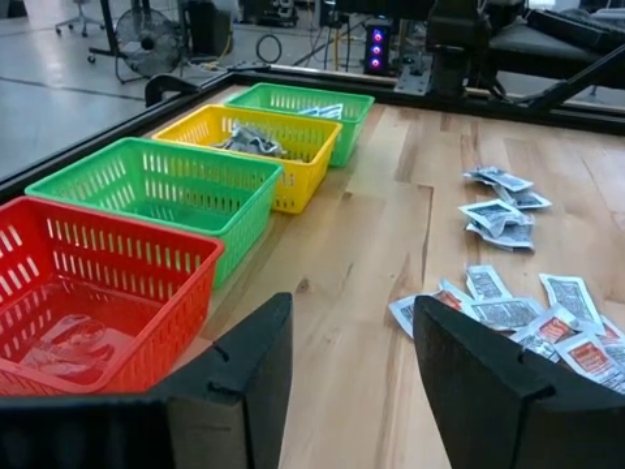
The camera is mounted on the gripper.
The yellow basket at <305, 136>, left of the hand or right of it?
Left
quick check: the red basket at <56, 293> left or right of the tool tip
Left
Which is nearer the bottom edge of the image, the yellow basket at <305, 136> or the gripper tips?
The gripper tips
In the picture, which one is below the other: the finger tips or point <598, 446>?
Point <598, 446>
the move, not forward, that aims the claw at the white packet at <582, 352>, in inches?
Right by 6.4 in, then down by 4.2 in
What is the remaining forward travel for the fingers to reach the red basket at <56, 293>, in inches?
6.7 in
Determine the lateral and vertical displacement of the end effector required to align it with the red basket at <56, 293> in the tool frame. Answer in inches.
Left by 7.8 in, then down by 3.3 in
